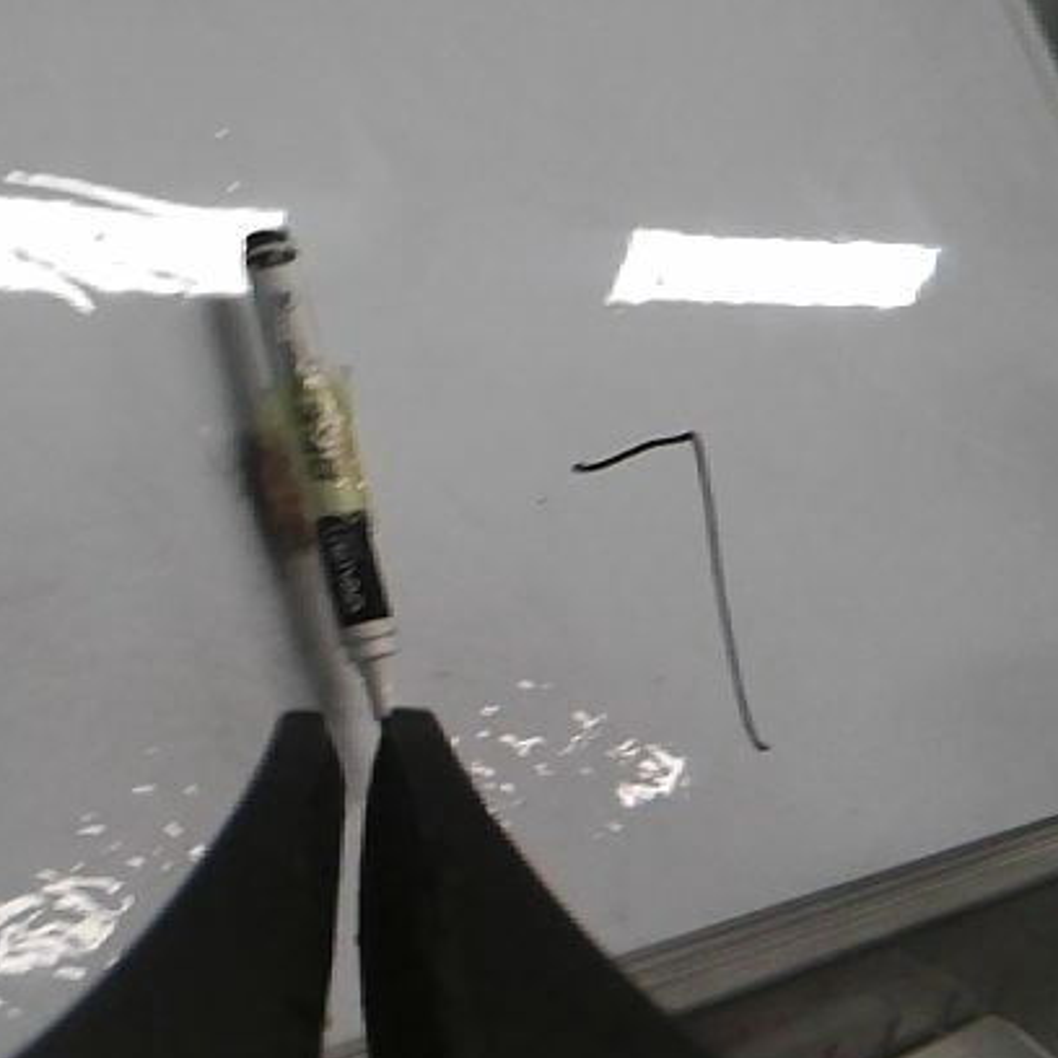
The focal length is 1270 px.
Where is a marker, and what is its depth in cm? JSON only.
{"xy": [312, 395], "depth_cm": 31.8}
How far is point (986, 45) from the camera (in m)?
0.618
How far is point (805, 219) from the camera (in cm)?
48.1
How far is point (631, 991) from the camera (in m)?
0.072
